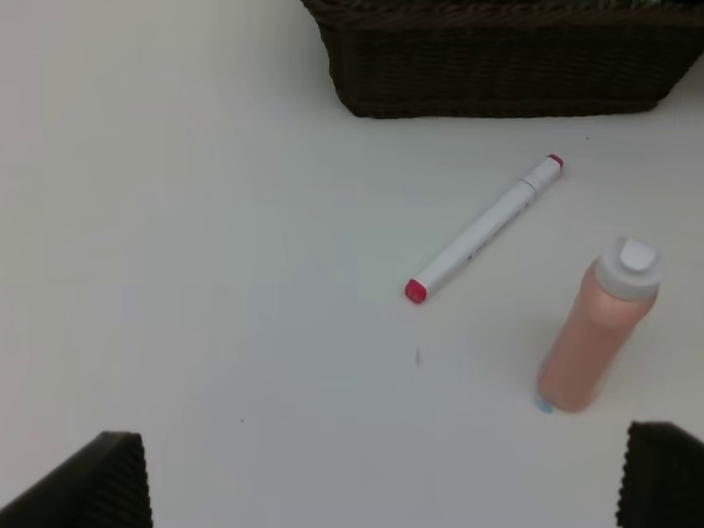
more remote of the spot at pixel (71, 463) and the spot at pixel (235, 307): the spot at pixel (235, 307)
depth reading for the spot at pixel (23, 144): 52.8 centimetres
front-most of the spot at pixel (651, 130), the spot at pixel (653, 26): the spot at pixel (653, 26)
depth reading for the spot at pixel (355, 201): 50.8 centimetres
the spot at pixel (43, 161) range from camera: 51.9 centimetres
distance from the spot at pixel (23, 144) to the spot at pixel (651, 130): 45.4 centimetres
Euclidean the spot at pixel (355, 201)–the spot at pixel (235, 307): 11.4 centimetres
